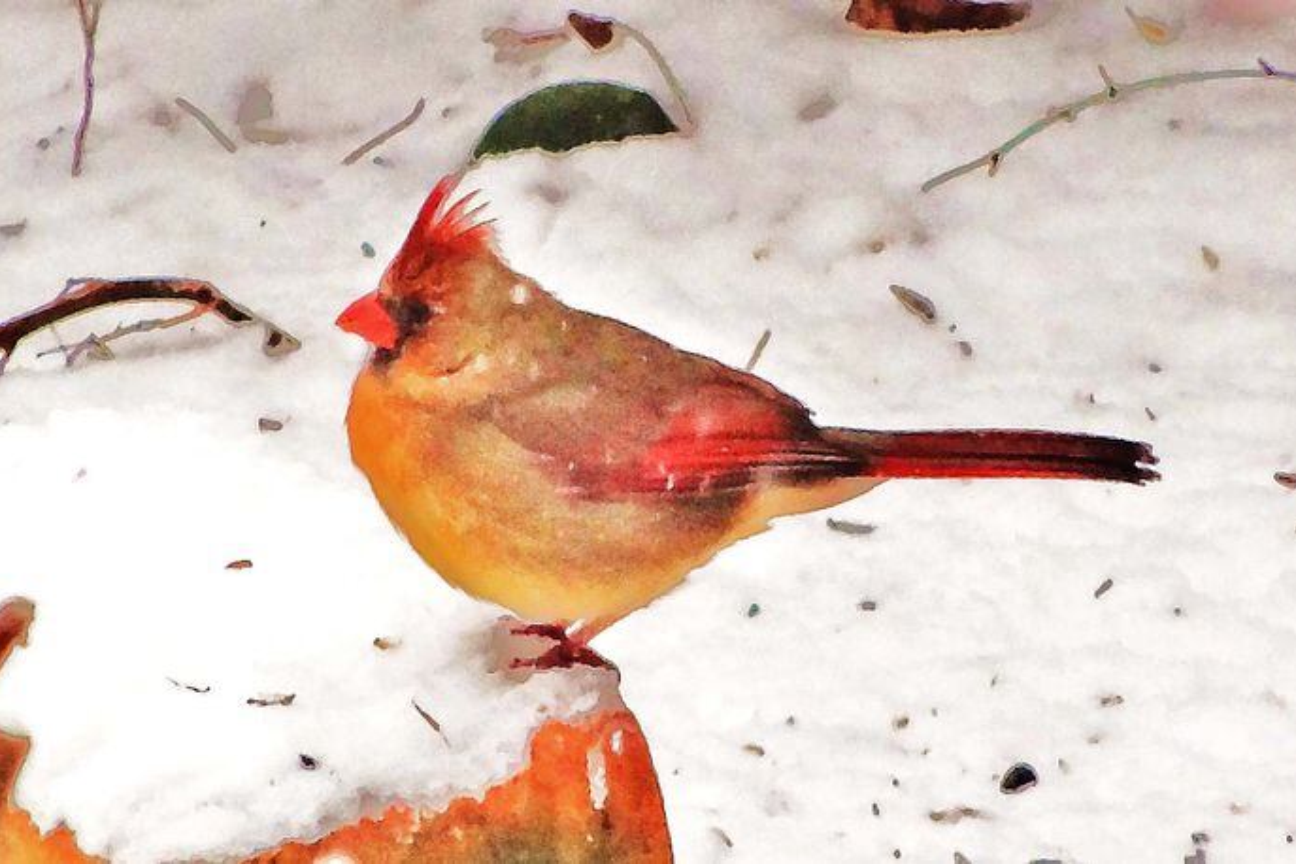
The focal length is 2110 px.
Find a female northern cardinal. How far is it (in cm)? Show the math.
Position in the image: (604, 438)
Edge pixels: (349, 404), (1153, 478)
Apparent size = sqrt((1153 - 349)^2 + (478 - 404)^2) = 807 px
Actual size ≈ 19.3 cm
Depth = focal length * actual size / apparent size = 2110 * 19.3 / 807 = 50.5 cm
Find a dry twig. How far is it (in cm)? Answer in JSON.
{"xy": [65, 310], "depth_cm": 55.0}
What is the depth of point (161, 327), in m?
0.550
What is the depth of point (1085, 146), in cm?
55.4
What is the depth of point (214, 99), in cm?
57.0
